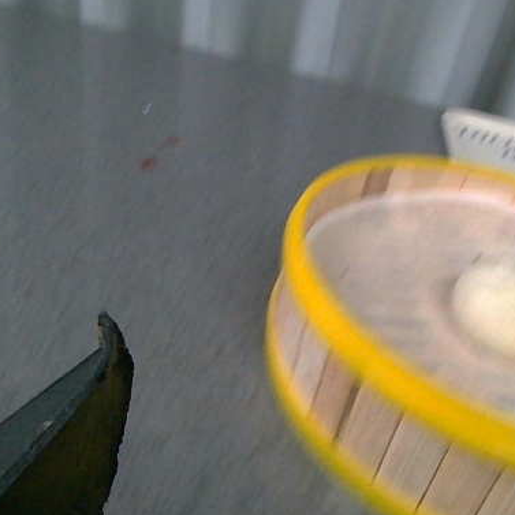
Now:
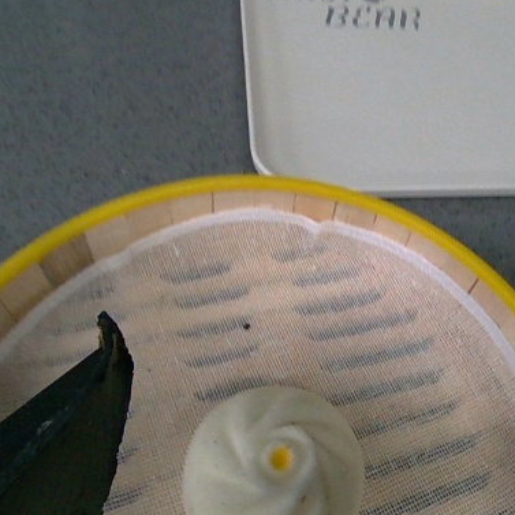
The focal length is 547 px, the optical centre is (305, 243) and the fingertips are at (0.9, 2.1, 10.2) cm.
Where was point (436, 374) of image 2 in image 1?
out of view
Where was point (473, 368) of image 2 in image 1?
out of view
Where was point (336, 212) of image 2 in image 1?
out of view
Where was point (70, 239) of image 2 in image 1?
[384, 167]
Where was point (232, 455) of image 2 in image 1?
[498, 273]
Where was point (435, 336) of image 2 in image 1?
out of view
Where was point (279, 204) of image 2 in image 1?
[506, 193]
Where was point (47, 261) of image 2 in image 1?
[371, 174]
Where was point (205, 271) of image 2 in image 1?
[447, 227]
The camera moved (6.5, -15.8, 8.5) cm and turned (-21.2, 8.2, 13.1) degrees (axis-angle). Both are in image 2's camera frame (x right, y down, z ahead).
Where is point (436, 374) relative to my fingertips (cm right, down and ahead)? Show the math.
In image 1: out of view, so can't triangulate
Depth ≈ 21.8 cm
Right of the camera = (x − centre x) × depth / focal length = (436 − 305) × 21.8 / 547 = 5.2 cm
Down from the camera = (y − centre y) × depth / focal length = (374 − 243) × 21.8 / 547 = 5.2 cm
From the fingertips = (right, down, depth) − fingertips = (5.2, 5.2, 21.8) − (0.9, 2.1, 10.2) = (4.3, 3.1, 11.6) cm
If I closed now, would that point be between the fingertips? no
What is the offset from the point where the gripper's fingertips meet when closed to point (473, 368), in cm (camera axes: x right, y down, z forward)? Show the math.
In image 1: out of view, so can't triangulate
Depth ≈ 21.7 cm
Right of the camera = (x − centre x) × depth / focal length = (473 − 305) × 21.7 / 547 = 6.7 cm
Down from the camera = (y − centre y) × depth / focal length = (368 − 243) × 21.7 / 547 = 5.0 cm
From the fingertips = (right, down, depth) − fingertips = (6.7, 5.0, 21.7) − (0.9, 2.1, 10.2) = (5.8, 2.9, 11.5) cm
If I closed now, would that point be between the fingertips? no
